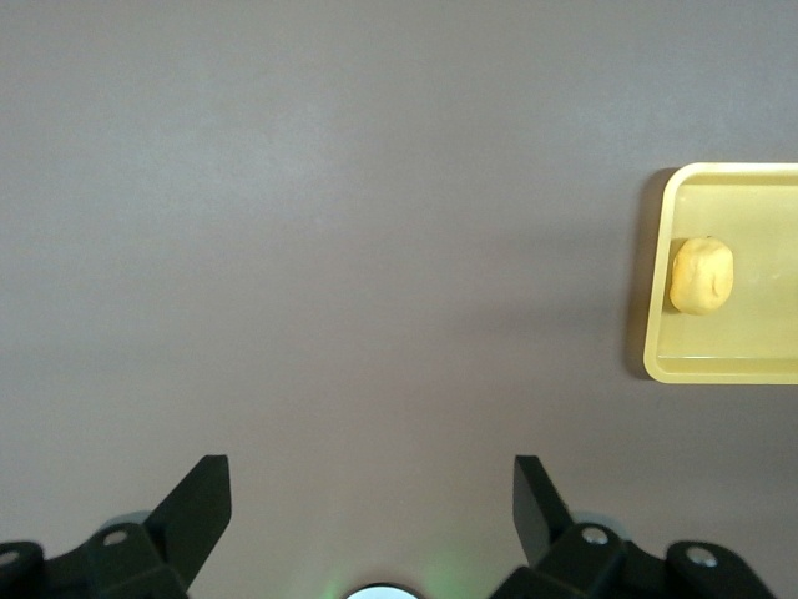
- The tray — depth?
a: 562 mm
b: 961 mm
c: 329 mm
- a
- At what distance from the camera does the pale yellow potato appear?
a: 541 mm
b: 264 mm
- a
- I need the length of the pale yellow potato.
a: 277 mm
b: 88 mm
c: 129 mm
d: 189 mm
- b
